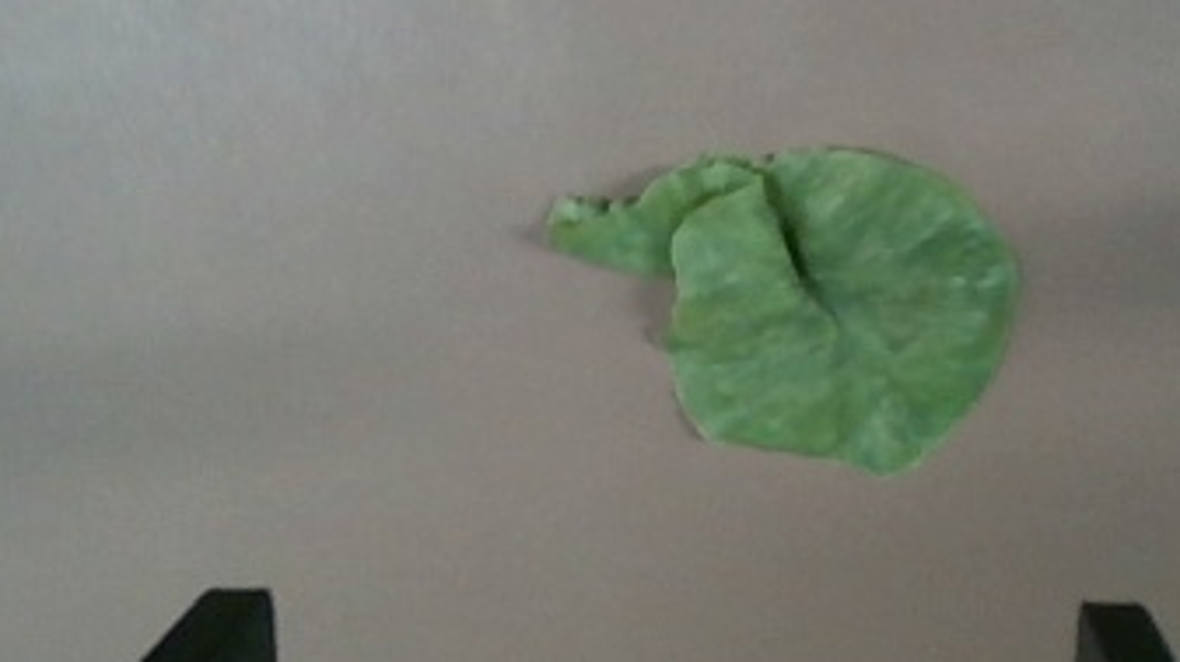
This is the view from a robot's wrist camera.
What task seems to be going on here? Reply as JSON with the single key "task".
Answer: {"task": "picking up a green leafy item from a plain surface"}
How wide is the lettuce at (x=824, y=313) from the gripper's point of view?
Answer: 3.8 in.
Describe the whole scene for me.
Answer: A green, rounded leafy item that looks like a lettuce leaf, with a fold and a narrow strip sticking out to the left, lies on a plain greyish-brown surface. The dark tips of a gripper show at the bottom left and bottom right corners. The rest of the surface is empty, and the picture is a little blurry.
Give an estimate of the overall length of the lettuce at (x=824, y=313).
Answer: 5.7 in.
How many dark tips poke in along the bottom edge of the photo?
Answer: There are two dark tips along the bottom edge.
